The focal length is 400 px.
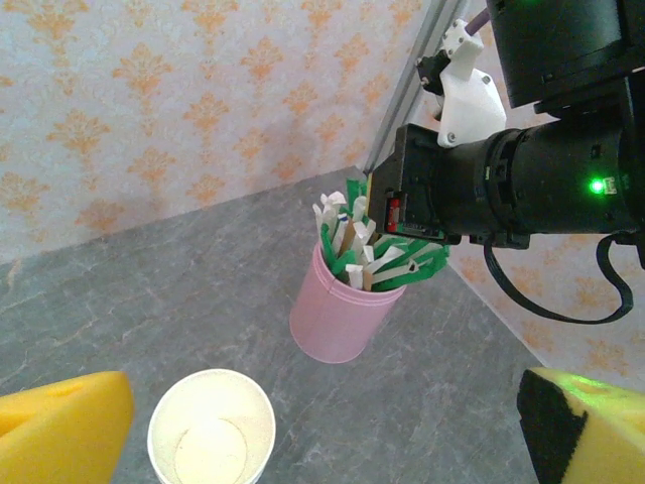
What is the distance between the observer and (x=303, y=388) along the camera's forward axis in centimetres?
46.1

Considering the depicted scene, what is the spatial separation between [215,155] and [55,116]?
0.647ft

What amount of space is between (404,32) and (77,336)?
0.589m

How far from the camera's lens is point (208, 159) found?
545 millimetres

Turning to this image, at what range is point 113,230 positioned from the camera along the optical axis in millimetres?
534

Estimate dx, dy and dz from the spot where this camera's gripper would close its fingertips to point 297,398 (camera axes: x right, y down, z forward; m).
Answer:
(-0.024, 0.143, 0.358)

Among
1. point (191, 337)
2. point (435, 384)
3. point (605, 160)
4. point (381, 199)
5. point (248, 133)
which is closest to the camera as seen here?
point (605, 160)

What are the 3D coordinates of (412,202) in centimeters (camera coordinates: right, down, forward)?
(5.7, -2.5, 23.9)

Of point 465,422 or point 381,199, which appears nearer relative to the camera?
point 381,199

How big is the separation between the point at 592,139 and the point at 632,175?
2.1 cm

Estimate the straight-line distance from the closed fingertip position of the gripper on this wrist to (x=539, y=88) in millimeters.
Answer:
155

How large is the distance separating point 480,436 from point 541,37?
1.499 ft

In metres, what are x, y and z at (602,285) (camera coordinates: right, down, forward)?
(0.382, 0.058, 0.527)

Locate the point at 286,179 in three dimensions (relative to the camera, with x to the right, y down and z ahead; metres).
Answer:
(-0.052, -0.107, 0.675)

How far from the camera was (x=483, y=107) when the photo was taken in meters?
0.256

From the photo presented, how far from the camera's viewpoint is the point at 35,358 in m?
0.414

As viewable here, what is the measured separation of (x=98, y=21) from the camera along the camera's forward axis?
35.3 cm

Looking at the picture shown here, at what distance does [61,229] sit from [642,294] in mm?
729

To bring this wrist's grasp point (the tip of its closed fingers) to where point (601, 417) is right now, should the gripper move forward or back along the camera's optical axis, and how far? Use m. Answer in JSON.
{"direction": "back", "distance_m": 0.027}

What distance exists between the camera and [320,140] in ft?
2.144

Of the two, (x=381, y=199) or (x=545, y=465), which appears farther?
(x=381, y=199)

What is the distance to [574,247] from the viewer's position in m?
0.540

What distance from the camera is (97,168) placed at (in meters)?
0.457

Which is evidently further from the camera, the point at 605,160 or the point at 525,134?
the point at 525,134

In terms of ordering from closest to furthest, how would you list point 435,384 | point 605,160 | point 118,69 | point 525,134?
point 605,160, point 525,134, point 118,69, point 435,384

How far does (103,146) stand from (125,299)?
181 mm

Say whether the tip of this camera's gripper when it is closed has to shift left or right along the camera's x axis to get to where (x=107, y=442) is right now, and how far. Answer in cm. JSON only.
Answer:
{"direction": "left", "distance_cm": 4.7}
